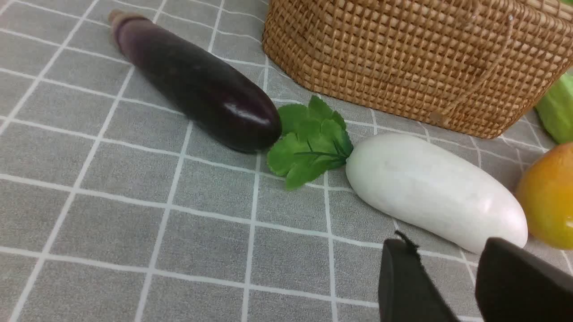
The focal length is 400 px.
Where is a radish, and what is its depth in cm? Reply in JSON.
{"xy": [434, 192], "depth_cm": 24.2}
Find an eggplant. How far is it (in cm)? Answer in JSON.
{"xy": [196, 84], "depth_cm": 25.0}
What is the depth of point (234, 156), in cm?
26.7
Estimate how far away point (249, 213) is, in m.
0.24
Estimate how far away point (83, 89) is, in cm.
25.9
